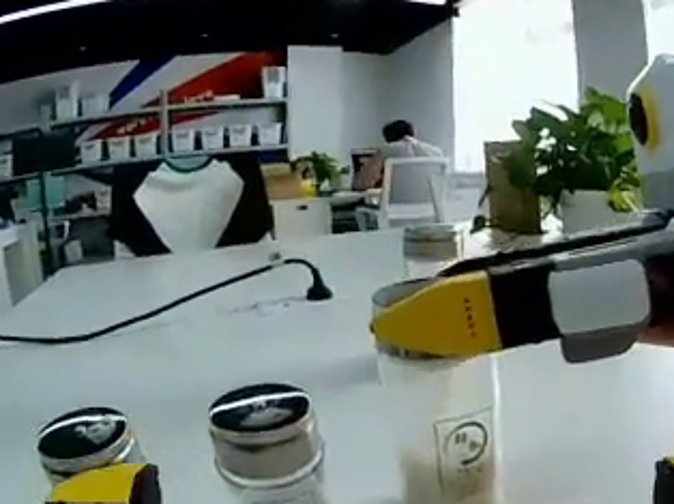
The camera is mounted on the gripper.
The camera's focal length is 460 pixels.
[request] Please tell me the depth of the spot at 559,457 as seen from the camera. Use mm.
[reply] The depth is 233 millimetres.
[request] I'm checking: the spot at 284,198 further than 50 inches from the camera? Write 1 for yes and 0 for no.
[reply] 1
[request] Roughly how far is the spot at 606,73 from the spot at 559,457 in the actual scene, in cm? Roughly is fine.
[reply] Close to 289 centimetres.
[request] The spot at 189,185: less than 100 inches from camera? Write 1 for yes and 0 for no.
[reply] 1
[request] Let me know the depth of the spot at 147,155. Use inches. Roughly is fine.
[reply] Roughly 183 inches from the viewpoint.
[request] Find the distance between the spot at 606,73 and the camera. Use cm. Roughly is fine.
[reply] Approximately 233 centimetres.
